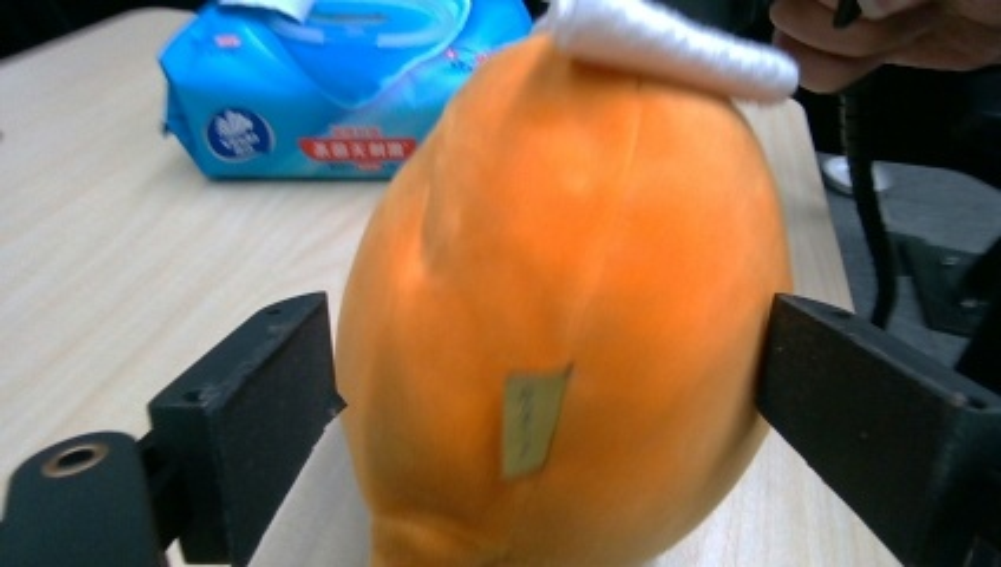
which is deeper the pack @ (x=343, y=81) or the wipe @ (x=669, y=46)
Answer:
the pack
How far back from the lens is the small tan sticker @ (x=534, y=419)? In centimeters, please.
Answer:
7.6 centimeters
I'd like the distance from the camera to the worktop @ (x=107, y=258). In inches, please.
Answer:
9.7 inches
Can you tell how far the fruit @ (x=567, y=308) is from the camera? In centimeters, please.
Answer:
7.5 centimeters
